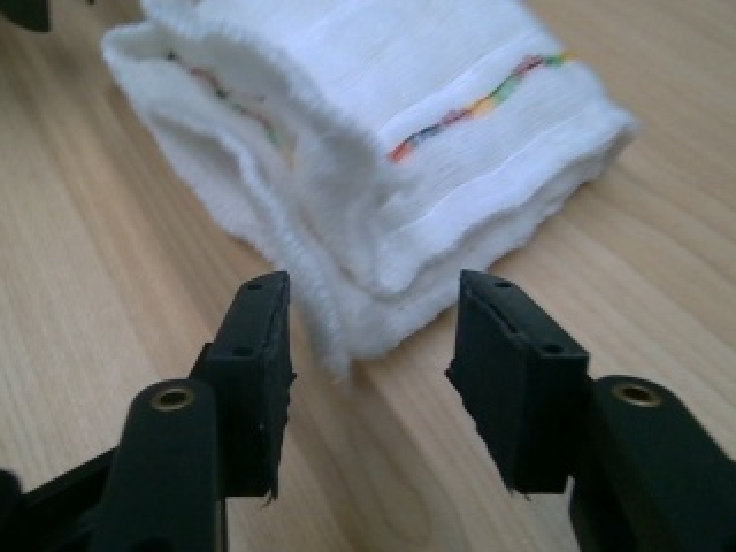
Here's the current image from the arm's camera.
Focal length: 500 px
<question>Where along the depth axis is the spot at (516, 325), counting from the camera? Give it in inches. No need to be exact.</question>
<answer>3 in</answer>
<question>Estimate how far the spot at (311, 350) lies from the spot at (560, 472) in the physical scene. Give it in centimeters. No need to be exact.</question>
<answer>7 cm</answer>
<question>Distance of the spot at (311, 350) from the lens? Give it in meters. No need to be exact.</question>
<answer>0.13 m</answer>
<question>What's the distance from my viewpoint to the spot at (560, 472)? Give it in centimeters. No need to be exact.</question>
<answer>8 cm</answer>
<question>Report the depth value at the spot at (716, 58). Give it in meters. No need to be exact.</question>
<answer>0.21 m</answer>
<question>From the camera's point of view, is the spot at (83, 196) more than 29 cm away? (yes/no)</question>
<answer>no</answer>
